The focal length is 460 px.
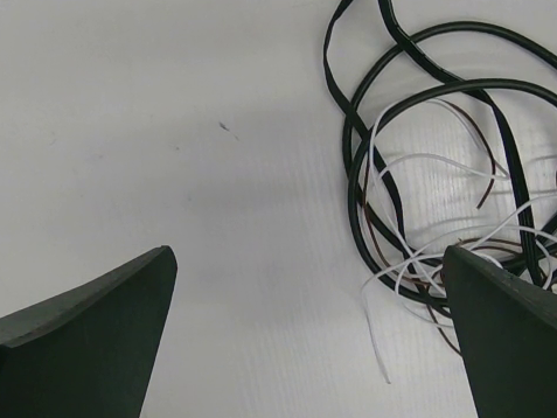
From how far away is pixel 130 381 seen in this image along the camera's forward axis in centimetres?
11.8

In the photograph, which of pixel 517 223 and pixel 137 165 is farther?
pixel 137 165

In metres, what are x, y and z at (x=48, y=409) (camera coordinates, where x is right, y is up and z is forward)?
(-0.041, -0.035, 0.084)

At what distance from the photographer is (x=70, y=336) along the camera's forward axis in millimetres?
91

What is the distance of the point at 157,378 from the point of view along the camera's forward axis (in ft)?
1.018

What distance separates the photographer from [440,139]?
270mm

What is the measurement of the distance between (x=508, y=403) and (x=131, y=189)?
25.7 centimetres

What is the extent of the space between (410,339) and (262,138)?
15.6 centimetres

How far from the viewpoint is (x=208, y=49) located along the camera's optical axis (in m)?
0.288

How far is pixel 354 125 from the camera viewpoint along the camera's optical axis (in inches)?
10.75

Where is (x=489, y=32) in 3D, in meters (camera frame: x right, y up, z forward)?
(0.124, 0.104, 0.259)

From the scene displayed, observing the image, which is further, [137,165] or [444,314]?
[137,165]

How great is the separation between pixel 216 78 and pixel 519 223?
205 mm

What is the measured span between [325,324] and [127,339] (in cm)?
19.0

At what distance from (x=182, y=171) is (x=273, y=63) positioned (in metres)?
0.088

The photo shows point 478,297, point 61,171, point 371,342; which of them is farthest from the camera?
point 61,171

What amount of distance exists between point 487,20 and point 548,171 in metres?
0.097

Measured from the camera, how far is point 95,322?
10.0 cm

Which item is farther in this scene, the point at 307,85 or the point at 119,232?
the point at 119,232

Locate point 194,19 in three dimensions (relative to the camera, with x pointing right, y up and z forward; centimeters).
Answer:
(-5.2, 11.8, 28.7)

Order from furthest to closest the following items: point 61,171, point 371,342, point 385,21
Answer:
point 61,171 → point 371,342 → point 385,21

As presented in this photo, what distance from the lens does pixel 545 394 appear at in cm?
8.2

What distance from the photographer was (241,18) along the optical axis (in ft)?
0.928
